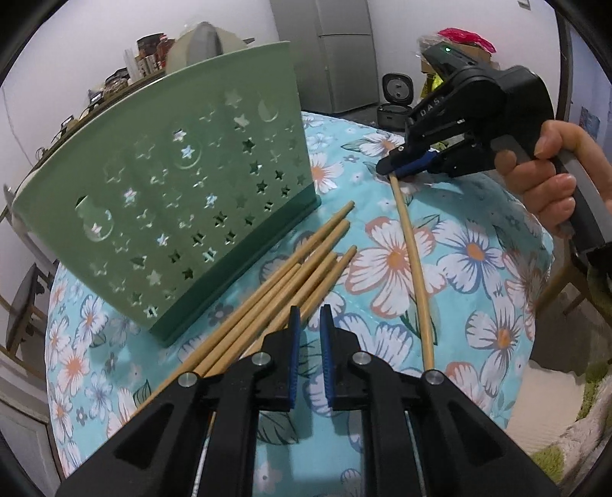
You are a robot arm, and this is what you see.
**Tell me how far into the scene the point at column 443, row 394 sits, measured from the camera.**
5.6 centimeters.

**Kindly provide the distance between the point at column 467, row 198 and the point at column 127, row 138.**
24.4 centimeters.

**How far back from the lens is the point at column 127, row 138?**
7.2 centimeters.

